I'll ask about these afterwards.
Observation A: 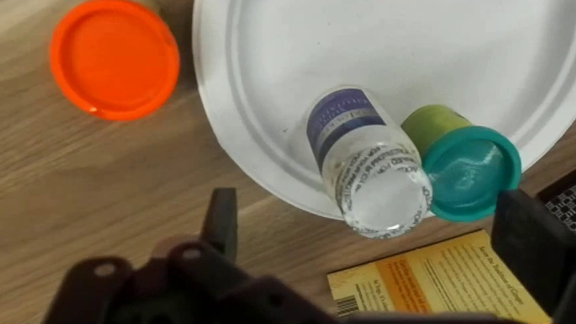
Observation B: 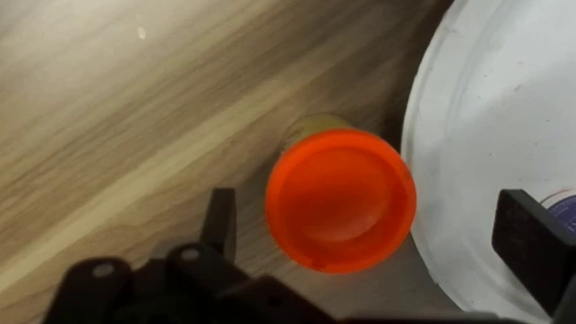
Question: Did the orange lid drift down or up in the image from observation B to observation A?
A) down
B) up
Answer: B

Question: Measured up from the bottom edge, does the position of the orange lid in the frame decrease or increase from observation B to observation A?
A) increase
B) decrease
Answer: A

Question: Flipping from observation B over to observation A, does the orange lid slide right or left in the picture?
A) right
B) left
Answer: B

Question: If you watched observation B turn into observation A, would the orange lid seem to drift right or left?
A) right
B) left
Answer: B

